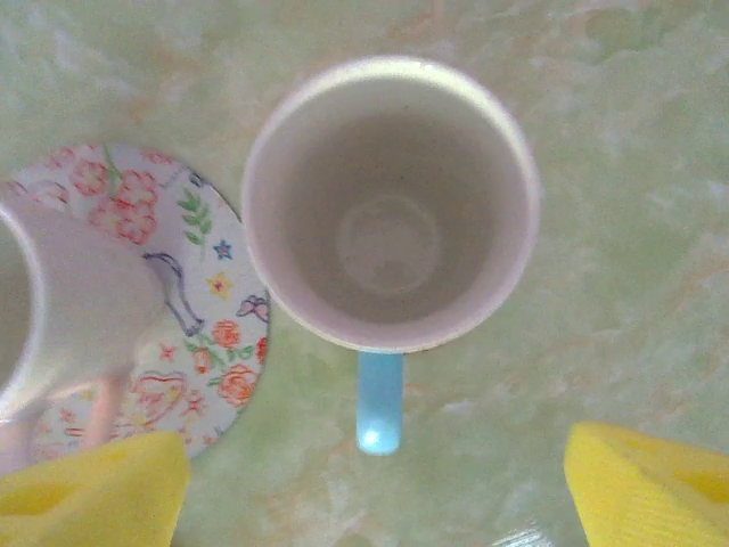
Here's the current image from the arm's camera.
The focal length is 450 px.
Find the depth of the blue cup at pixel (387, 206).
0.232m
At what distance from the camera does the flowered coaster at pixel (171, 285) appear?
0.235m
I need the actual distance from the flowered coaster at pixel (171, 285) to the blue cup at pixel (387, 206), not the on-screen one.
0.122m
